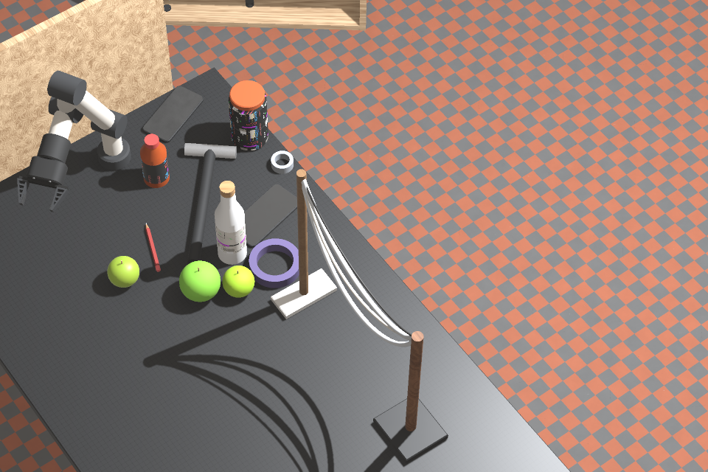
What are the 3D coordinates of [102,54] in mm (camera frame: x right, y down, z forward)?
(-574, -414, 4114)

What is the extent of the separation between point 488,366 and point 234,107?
3.256ft

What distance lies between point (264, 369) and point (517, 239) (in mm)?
1170

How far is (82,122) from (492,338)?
111.3cm

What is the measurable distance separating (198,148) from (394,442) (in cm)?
81.1

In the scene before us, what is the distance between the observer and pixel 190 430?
349.0 cm

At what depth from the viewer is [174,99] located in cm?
394.5

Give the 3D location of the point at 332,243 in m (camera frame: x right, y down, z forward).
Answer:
(-0.041, 0.014, 3.360)

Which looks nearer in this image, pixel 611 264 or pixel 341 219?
pixel 341 219

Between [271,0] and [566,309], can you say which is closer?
[566,309]

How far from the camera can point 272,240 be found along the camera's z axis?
12.195ft

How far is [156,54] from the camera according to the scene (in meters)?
4.235

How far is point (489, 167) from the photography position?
467.2 cm

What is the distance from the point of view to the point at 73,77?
3.487m

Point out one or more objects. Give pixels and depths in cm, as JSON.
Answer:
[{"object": "phone", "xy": [268, 213], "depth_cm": 377.5}, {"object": "hammer", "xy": [204, 189], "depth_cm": 378.6}]

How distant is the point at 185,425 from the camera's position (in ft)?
11.471

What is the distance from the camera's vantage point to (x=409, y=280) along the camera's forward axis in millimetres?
4471
